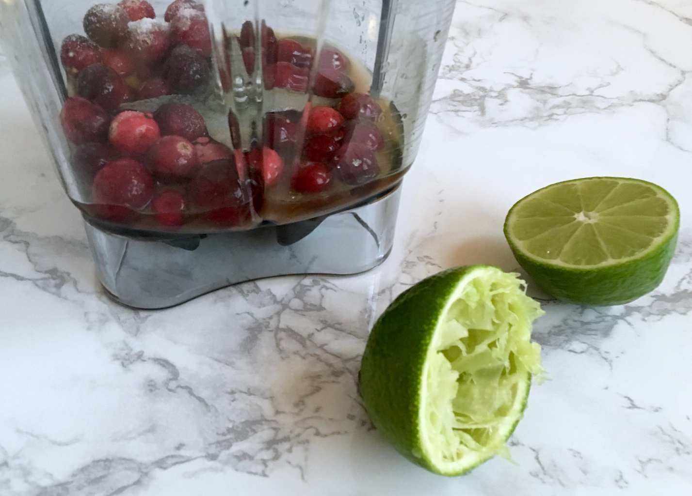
closest between the juiced lime half at (452, 367) and the blender base at (243, 255)	The juiced lime half.
estimated 3D distance, the cranberry at (121, 189) to the juiced lime half at (452, 367)	10.1 cm.
camera-to-cranberry at (121, 189) distance	28.5 cm.
the spot at (236, 161) depth	29.1 cm.
camera-to-spot at (285, 146) distance	29.5 cm.
